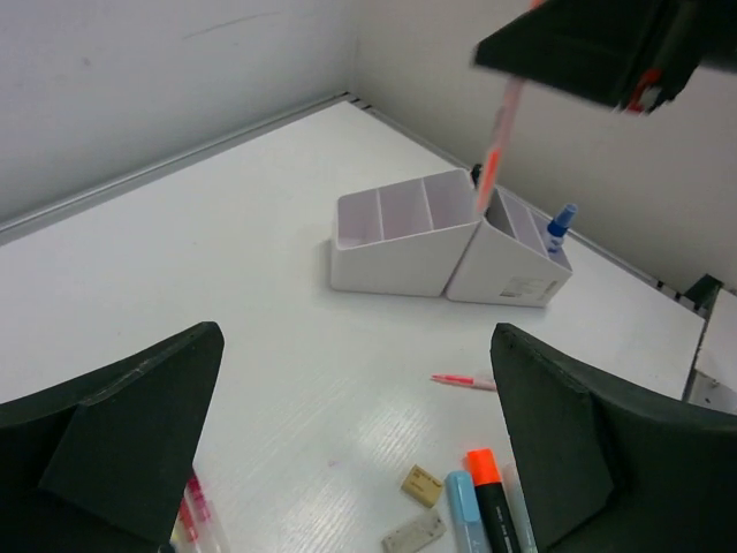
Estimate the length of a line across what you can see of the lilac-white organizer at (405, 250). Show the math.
True size ≈ 13.4 cm
Opposite edges: (404, 182), (404, 294)
Size in pixels = 294 − 182 = 112 px
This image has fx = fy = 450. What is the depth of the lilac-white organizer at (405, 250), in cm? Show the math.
Distance = focal length × true size / size in pixels = 450 × 13.4 / 112 = 53.8 cm
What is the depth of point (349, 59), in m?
0.881
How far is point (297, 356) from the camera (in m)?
0.475
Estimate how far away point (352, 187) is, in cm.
68.0
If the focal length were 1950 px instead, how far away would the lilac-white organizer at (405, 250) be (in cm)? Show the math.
Distance = focal length × true size / size in pixels = 1950 × 13.4 / 112 = 233.3 cm
